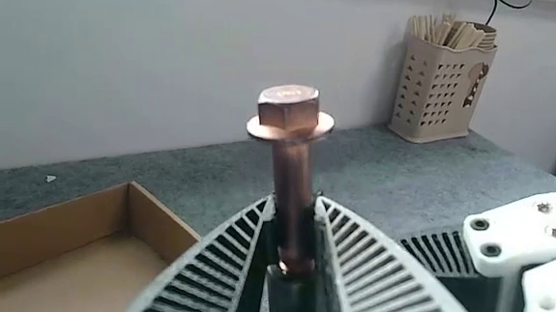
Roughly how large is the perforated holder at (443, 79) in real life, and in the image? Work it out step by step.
Actual size ~ 15.5 cm
Opposite edges: (429, 141), (451, 49)
Size in the image = sqrt((451 - 429)**2 + (141 - 49)**2) = 95 px
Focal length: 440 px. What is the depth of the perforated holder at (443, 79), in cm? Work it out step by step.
Depth = focal length * actual size / size in the image = 440 * 15.5 / 95 = 71.8 cm
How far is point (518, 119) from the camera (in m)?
1.006
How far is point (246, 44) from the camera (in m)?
0.540
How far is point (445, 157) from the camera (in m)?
0.677
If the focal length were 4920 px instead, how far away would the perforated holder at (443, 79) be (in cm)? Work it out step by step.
Depth = focal length * actual size / size in the image = 4920 * 15.5 / 95 = 802.7 cm
